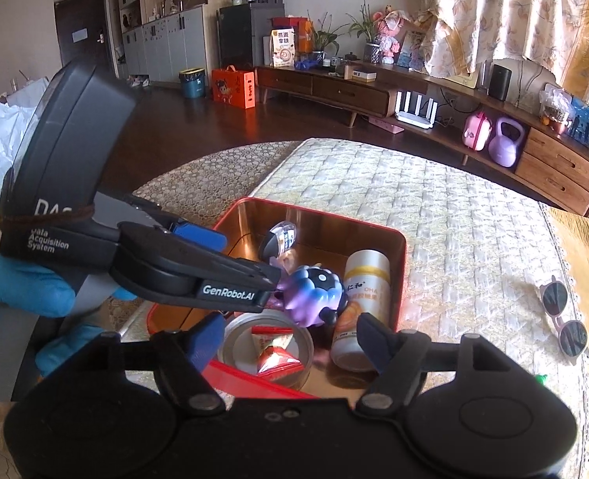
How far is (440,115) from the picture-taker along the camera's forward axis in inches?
63.39

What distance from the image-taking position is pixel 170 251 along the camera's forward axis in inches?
4.47

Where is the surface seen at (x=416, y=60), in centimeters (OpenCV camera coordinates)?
(77.1, -113.7, 148.5)

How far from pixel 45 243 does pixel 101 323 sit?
0.075 m

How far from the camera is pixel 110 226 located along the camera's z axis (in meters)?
0.101

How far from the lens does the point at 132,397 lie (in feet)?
0.166

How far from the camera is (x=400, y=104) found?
161.9 centimetres

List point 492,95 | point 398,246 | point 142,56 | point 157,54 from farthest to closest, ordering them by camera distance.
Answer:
point 142,56 > point 157,54 > point 492,95 > point 398,246

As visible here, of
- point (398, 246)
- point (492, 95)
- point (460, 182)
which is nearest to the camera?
point (398, 246)

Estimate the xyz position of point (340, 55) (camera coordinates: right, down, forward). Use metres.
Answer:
(0.341, -1.380, 1.861)

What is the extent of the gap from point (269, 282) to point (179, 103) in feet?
9.506

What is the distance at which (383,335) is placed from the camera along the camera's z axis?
98mm

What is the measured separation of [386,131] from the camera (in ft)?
6.021

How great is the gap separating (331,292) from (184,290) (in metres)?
0.127

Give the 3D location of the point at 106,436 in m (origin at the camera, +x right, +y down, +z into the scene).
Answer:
(-0.036, 0.037, 0.037)

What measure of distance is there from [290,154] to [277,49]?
6.216 ft

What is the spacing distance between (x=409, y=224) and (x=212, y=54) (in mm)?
2804

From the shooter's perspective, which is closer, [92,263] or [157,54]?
[92,263]

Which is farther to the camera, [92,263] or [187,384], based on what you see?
[92,263]

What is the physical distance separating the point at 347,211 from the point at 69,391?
15.06 inches

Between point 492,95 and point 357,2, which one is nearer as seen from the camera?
point 492,95

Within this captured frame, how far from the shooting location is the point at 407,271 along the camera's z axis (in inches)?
12.52

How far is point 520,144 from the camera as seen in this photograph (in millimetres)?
1132
